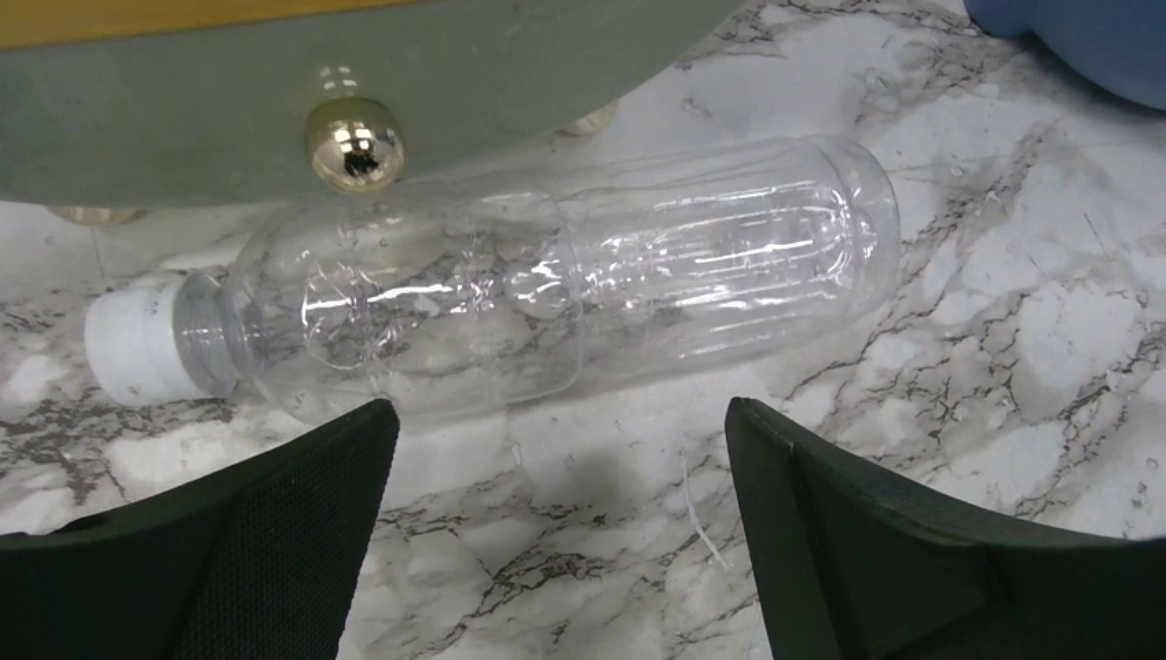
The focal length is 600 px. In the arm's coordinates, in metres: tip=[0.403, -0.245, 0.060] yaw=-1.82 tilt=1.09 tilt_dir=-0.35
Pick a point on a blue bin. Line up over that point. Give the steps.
Blue bin: pixel (1103, 33)
Where the gripper would land: (536, 424)
Offset right in the image ≈ 0.222 m
Offset up in the image ≈ 0.154 m
Image right, in the arm's axes = (cos(yaw), sin(yaw)) = (cos(-1.82), sin(-1.82)) = (-0.247, -0.969)
Image up, in the arm's axes = (-sin(yaw), cos(yaw)) = (0.969, -0.247)
Move = offset right × image right + offset up × image up = 0.222 × (-0.247, -0.969) + 0.154 × (0.969, -0.247) = (0.094, -0.253) m
New position = tip + move = (0.403, -0.245) + (0.094, -0.253) = (0.497, -0.498) m
Length of the move = √(0.094² + (-0.253)²) = 0.270 m
Already lined up (within 0.02 m)? 0.270 ≥ 0.02, so no
